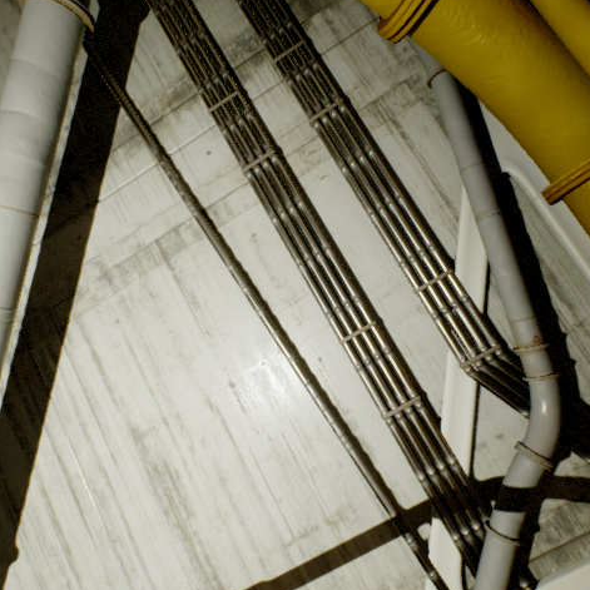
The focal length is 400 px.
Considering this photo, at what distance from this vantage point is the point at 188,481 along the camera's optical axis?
450 cm

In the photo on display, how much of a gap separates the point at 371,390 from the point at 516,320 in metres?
1.50

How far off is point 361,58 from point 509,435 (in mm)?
4254

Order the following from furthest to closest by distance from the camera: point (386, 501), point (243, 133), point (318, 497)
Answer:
point (243, 133) > point (318, 497) > point (386, 501)

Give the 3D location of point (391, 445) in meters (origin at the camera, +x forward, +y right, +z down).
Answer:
(4.03, 0.98, 1.51)

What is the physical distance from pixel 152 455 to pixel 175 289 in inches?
73.3

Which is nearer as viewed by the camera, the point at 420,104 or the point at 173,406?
the point at 420,104

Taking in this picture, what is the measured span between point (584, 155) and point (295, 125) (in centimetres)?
285

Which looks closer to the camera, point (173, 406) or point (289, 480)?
point (289, 480)

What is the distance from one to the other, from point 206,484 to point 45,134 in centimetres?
387

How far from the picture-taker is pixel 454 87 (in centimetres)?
375

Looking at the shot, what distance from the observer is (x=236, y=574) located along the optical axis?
4312 mm

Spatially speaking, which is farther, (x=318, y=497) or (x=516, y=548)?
(x=318, y=497)

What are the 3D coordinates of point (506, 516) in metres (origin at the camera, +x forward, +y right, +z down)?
(3.41, 1.84, 1.92)

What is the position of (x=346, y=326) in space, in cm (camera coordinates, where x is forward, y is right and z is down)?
(407, 53, 31)

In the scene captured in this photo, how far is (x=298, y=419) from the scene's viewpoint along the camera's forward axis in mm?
4269

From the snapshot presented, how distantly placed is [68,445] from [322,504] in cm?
303

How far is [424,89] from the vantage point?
4.19 m

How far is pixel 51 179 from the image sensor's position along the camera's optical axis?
5.20 m

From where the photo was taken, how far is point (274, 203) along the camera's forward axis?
4342 millimetres

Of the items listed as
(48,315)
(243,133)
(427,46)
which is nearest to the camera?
(427,46)

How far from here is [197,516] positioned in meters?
4.46

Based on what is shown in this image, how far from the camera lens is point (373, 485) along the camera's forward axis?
3.91 metres
